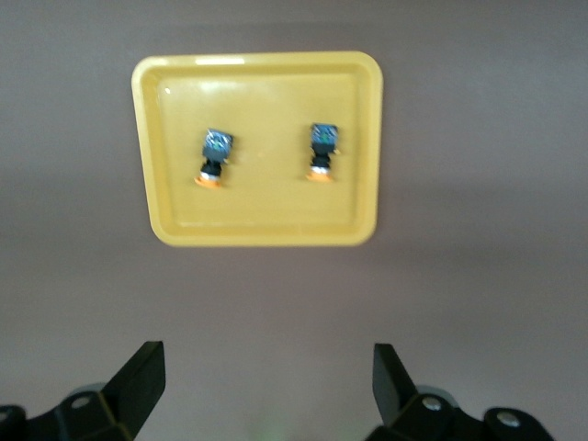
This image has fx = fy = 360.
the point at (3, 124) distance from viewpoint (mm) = 521
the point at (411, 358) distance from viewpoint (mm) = 613
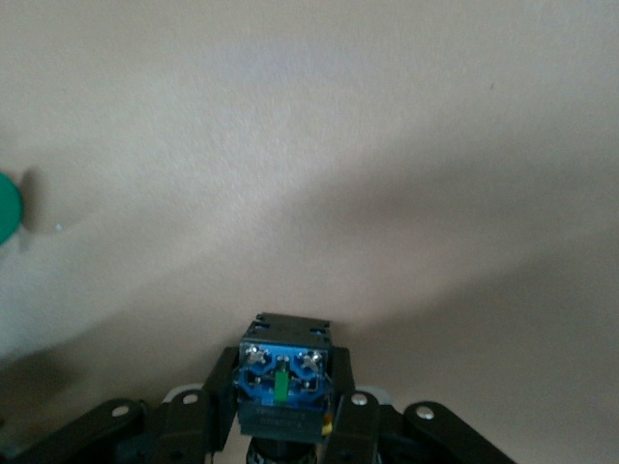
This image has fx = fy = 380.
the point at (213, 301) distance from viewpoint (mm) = 168
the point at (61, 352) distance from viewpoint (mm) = 181
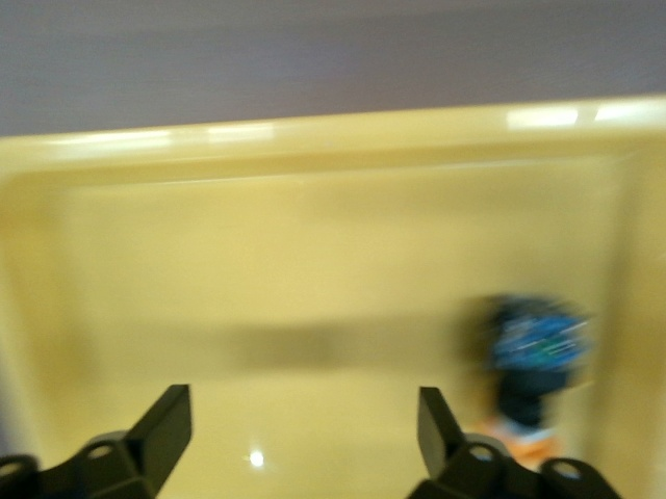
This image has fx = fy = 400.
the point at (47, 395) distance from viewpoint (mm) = 207
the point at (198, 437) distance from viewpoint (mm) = 235
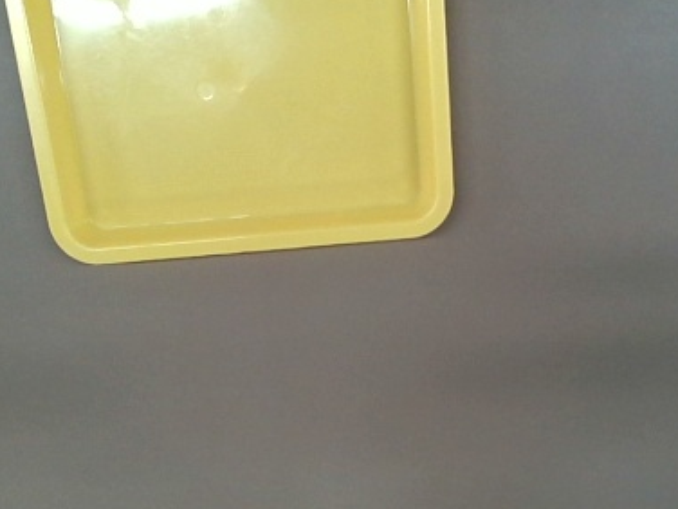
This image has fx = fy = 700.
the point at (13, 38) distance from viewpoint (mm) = 557
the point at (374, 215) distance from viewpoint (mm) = 599
